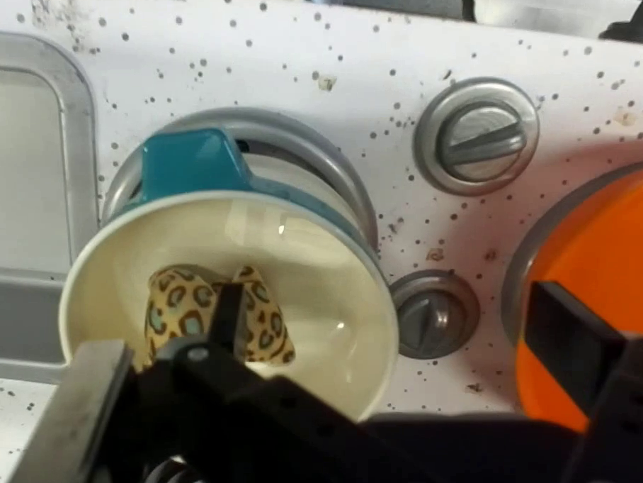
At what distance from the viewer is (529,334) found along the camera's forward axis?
0.540 ft

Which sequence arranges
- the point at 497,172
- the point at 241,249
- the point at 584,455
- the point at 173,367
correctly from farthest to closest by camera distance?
the point at 497,172
the point at 241,249
the point at 173,367
the point at 584,455

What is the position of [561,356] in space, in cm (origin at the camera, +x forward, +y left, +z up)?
(14.5, -6.5, -3.1)

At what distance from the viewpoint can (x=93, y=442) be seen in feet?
0.28

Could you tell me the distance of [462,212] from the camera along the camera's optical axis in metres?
0.24

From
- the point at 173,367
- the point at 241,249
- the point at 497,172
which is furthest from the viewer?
the point at 497,172

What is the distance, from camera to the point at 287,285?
0.668 feet

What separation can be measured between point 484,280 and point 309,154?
0.11m

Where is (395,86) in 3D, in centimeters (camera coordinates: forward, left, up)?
(22.1, -3.1, 6.6)

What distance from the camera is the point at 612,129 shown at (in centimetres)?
23.3

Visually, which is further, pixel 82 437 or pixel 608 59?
pixel 608 59

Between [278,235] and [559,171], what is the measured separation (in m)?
0.14

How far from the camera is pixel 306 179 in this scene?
0.19 metres

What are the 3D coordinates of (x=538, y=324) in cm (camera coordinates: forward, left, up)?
(15.8, -6.4, -2.5)

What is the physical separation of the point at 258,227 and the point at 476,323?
13.7 cm

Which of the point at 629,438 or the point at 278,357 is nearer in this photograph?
the point at 629,438

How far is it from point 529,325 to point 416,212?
0.299 feet

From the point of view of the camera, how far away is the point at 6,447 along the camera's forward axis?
317 mm

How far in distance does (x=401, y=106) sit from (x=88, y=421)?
179mm

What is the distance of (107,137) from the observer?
232mm

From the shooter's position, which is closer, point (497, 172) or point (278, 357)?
point (278, 357)

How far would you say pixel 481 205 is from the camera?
0.803ft

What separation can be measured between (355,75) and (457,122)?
4.8cm
